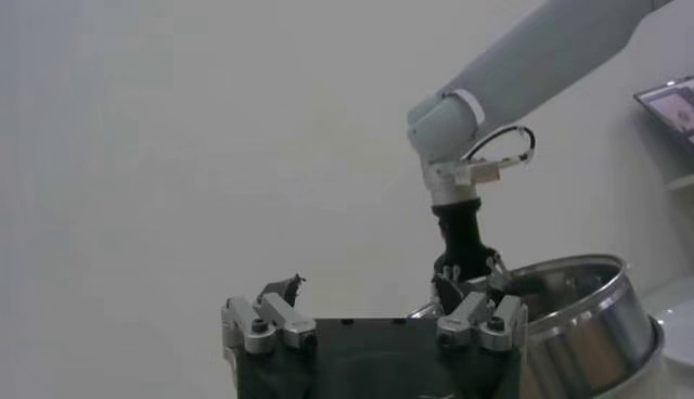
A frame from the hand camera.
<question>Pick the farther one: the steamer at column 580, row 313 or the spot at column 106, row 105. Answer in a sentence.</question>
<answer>Looking at the steamer at column 580, row 313 and the spot at column 106, row 105, the one further back is the spot at column 106, row 105.</answer>
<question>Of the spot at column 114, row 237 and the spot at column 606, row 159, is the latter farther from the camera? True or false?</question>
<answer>true</answer>
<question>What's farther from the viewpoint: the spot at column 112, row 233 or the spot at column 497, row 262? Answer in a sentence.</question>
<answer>Of the spot at column 112, row 233 and the spot at column 497, row 262, the one with the larger depth is the spot at column 112, row 233.</answer>
